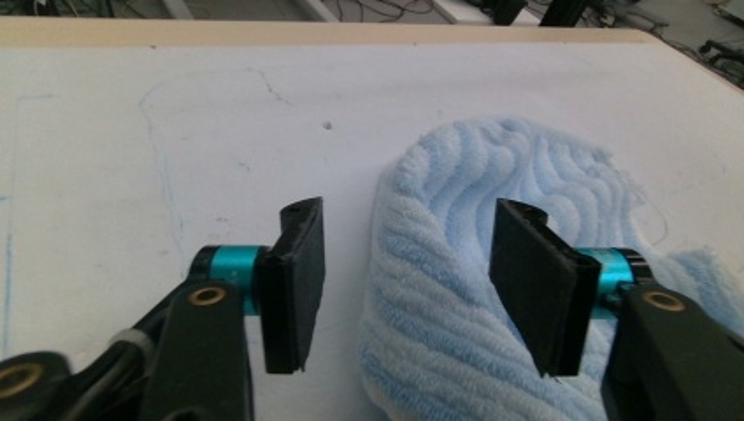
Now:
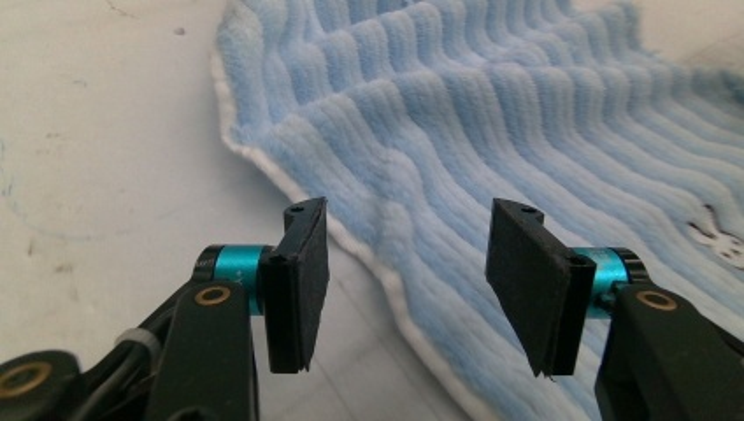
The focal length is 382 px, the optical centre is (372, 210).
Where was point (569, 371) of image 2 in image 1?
on the gripper
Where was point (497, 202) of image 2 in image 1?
on the gripper
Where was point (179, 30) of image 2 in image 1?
[327, 124]
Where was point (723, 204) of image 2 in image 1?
out of view
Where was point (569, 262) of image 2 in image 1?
on the gripper
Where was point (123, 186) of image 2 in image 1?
hidden
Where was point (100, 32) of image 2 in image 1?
[259, 114]
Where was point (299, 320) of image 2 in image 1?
on the gripper
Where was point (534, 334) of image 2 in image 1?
on the gripper
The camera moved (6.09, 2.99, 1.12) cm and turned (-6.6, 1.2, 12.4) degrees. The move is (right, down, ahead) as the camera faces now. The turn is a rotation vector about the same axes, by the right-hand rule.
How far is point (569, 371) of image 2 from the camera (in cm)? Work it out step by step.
In image 1: it moves with the camera, so can't triangulate
Depth ≈ 7.4 cm
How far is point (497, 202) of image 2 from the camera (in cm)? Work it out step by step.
In image 1: it moves with the camera, so can't triangulate
Depth ≈ 9.8 cm
